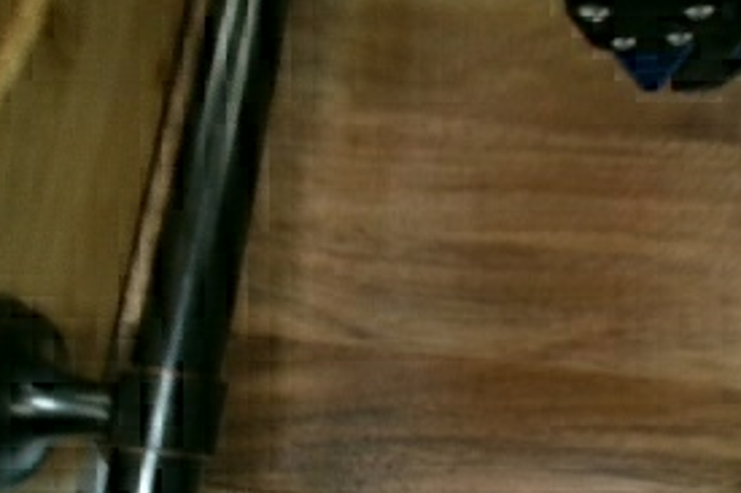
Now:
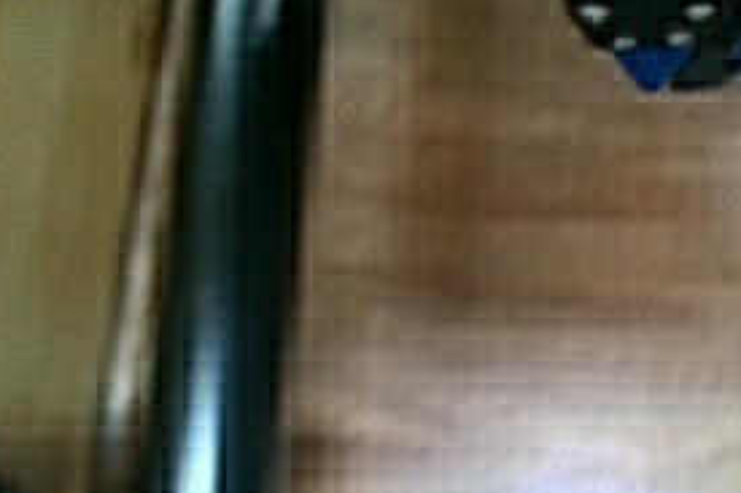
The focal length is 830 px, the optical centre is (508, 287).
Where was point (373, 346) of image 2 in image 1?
[311, 276]
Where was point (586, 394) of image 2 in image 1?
[458, 307]
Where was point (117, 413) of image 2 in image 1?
[130, 321]
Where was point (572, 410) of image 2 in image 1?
[449, 318]
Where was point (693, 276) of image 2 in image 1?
[534, 227]
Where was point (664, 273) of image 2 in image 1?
[514, 225]
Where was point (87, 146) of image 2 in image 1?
[119, 133]
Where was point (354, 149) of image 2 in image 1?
[301, 143]
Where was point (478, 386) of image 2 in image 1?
[384, 302]
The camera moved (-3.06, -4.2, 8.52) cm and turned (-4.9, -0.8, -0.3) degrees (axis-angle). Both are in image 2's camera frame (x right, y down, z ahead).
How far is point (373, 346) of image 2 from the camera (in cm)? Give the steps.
Match in image 1: (311, 276)
Lens distortion: small
Without the rotation = (311, 276) rotated by (4.9, 0.8, 0.3) degrees = (323, 204)
Shift in y = 204 - 346 = -142 px
Pixels from centre = 204 - 287 = -83 px
Depth = (focal length * move down - pixels from centre * move ahead) / shift = (830 * (-4.2) - (-83) * 8.52) / (-142) = (-3486 - (-707.16)) / (-142) = -2778.84 / (-142) = 19.6 cm
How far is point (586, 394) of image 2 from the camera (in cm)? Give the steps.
Match in image 1: (458, 307)
Lens distortion: small
Without the rotation = (458, 307) rotated by (4.9, 0.8, 0.3) degrees = (470, 236)
Shift in y = 236 - 394 = -158 px
Pixels from centre = 236 - 287 = -51 px
Depth = (focal length * move down - pixels from centre * move ahead) / shift = (830 * (-4.2) - (-51) * 8.52) / (-158) = (-3486 - (-434.52)) / (-158) = -3051.48 / (-158) = 19.3 cm
